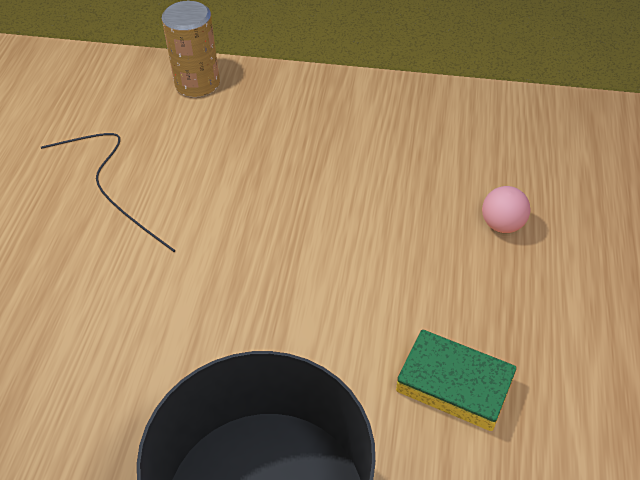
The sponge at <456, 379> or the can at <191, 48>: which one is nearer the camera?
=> The sponge
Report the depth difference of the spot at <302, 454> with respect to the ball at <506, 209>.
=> Approximately -0.145 m
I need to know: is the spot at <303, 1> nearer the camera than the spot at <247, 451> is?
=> No
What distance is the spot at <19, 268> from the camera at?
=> Approximately 0.936 m
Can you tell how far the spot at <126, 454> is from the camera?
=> Approximately 0.783 m
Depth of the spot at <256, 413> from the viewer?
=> Approximately 0.803 m
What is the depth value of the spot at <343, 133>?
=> Approximately 1.082 m
